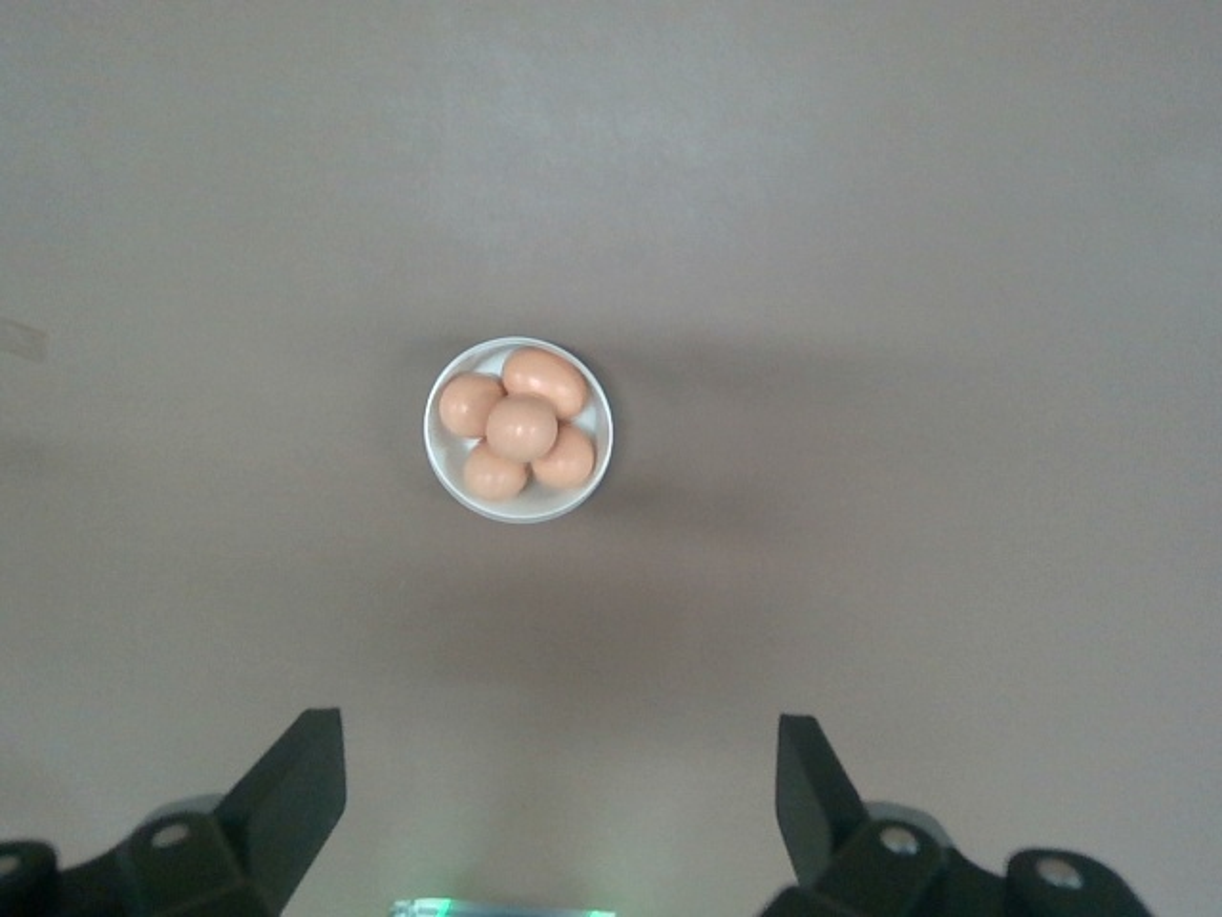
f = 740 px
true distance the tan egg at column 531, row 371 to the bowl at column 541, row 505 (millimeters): 88
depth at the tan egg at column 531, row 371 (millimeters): 462
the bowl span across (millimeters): 120
